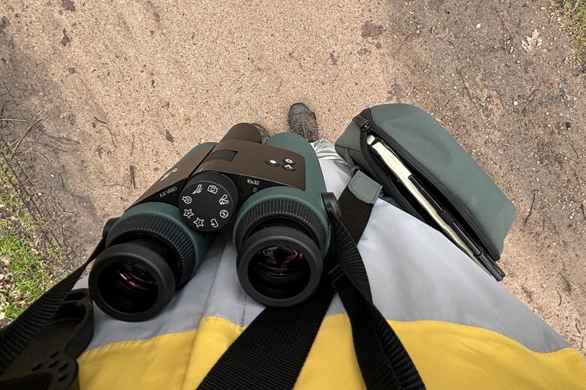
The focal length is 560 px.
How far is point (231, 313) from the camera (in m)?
0.288
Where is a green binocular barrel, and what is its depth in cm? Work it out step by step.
Pixel: (146, 259)
Edges: (107, 313), (212, 144)
Size in the image = √((212 - 107)² + (313 - 144)²) = 199 px
True size ≈ 10.9 cm
Depth = focal length · true size / size in the image = 560 · 10.9 / 199 = 30.7 cm
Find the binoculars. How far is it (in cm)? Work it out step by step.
Pixel: (214, 205)
Edges: (89, 279), (323, 183)
Size in the image = √((323 - 89)² + (279 - 183)²) = 253 px
True size ≈ 14.2 cm
Depth = focal length · true size / size in the image = 560 · 14.2 / 253 = 31.4 cm
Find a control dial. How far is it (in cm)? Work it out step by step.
Pixel: (208, 201)
Edges: (190, 225), (226, 176)
Size in the image = √((226 - 190)² + (225 - 176)²) = 61 px
True size ≈ 3.5 cm
Depth = focal length · true size / size in the image = 560 · 3.5 / 61 = 32.1 cm
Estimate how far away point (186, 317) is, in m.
0.292
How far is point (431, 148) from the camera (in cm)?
39.0
